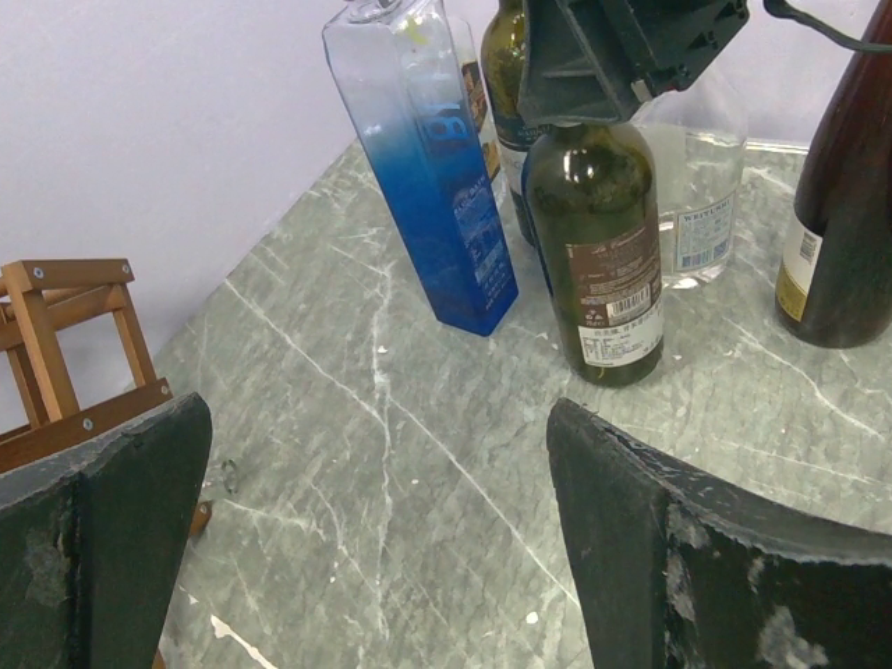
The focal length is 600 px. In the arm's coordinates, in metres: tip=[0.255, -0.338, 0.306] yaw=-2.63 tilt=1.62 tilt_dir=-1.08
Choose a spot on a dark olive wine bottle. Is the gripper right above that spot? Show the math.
Dark olive wine bottle: at (588, 163)
Going straight down, the gripper lands: below the picture
Gap right in the picture ≈ 0.084 m
Gap up in the picture ≈ 0.201 m
Picture right, in the arm's axes = (cos(yaw), sin(yaw)) = (cos(-2.63), sin(-2.63)) = (-0.872, -0.490)
Picture up, in the arm's axes = (-sin(yaw), cos(yaw)) = (0.490, -0.872)
Move = gap right · picture right + gap up · picture up = 0.084 · (-0.872, -0.490) + 0.201 · (0.490, -0.872) = (0.025, -0.216) m
Target = tip + move = (0.255, -0.338) + (0.025, -0.216) = (0.280, -0.554) m
Length of the move = √(0.025² + (-0.216)²) = 0.217 m
Lined up (within 0.02 m)? 0.217 ≥ 0.02, so no
